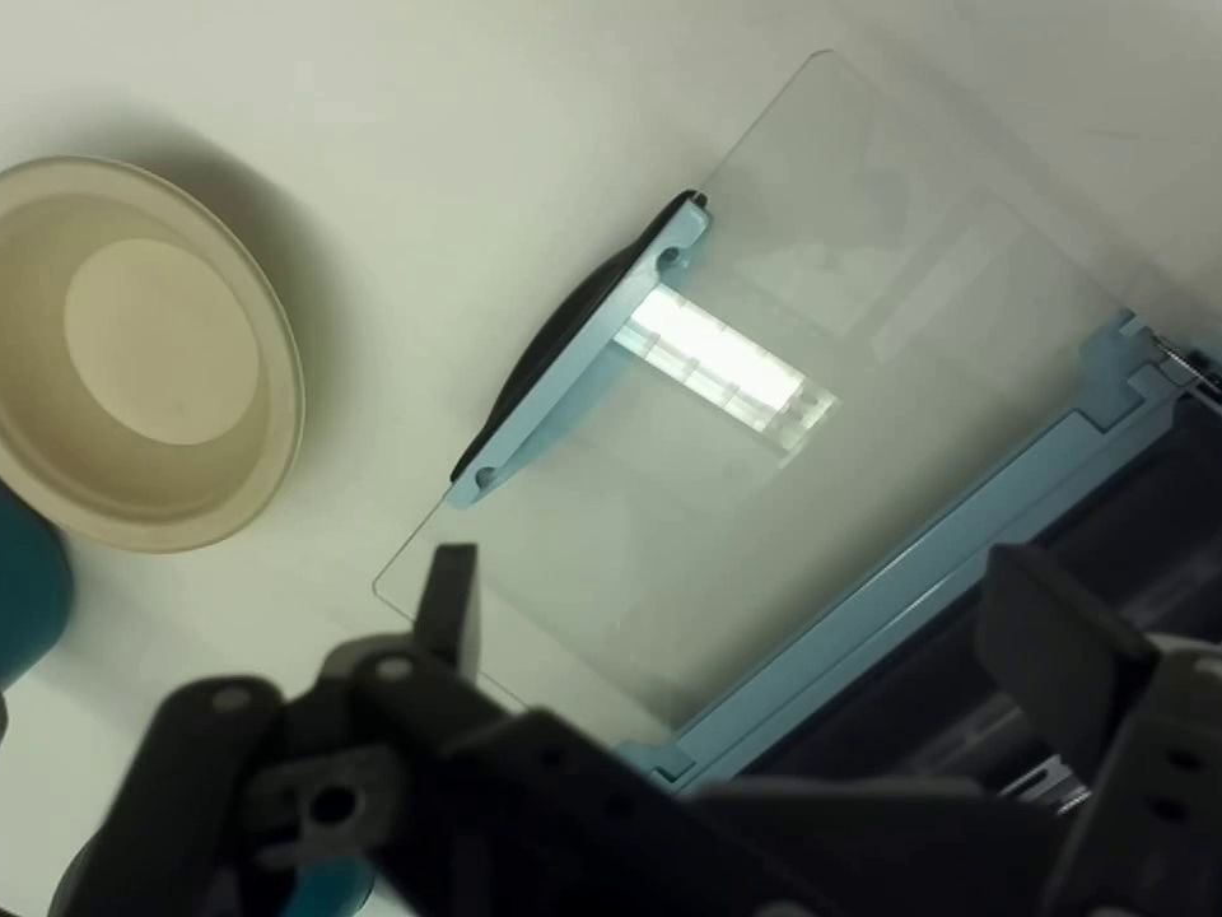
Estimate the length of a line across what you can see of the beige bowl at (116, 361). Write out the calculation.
Actual span ≈ 15.6 cm
Edges: (0, 174), (231, 531)
Span in pixels = sqrt((231 - 0)^2 + (531 - 174)^2) = 425 px
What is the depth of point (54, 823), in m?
0.53
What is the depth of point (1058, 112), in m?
0.29
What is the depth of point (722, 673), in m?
0.40
